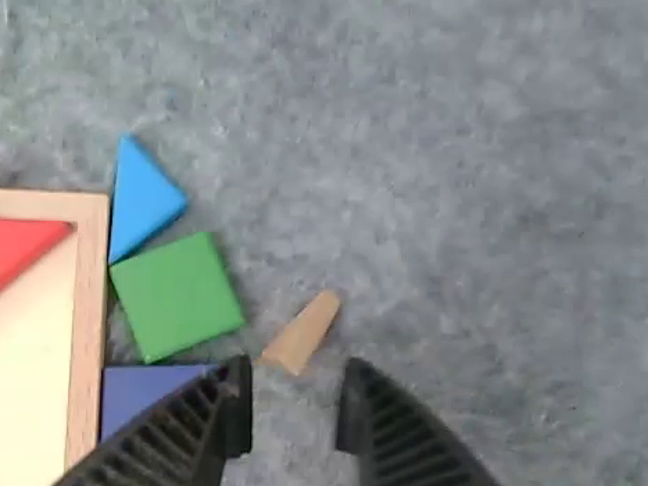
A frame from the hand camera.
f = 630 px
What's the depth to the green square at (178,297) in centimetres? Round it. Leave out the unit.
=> 21
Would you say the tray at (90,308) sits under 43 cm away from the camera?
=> Yep.
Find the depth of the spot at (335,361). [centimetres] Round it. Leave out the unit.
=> 22
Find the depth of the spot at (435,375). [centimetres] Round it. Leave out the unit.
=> 23
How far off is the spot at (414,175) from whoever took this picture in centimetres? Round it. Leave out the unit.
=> 24
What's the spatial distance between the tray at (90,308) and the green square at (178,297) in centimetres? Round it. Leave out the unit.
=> 3
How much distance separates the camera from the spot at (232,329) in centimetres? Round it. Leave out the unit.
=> 21
